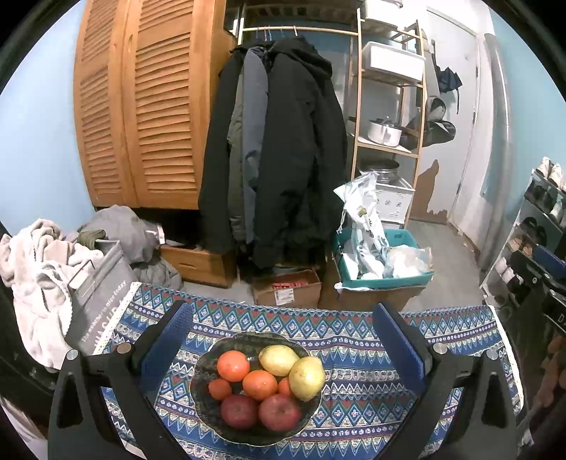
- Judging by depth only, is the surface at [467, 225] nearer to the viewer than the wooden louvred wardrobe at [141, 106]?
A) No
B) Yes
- A
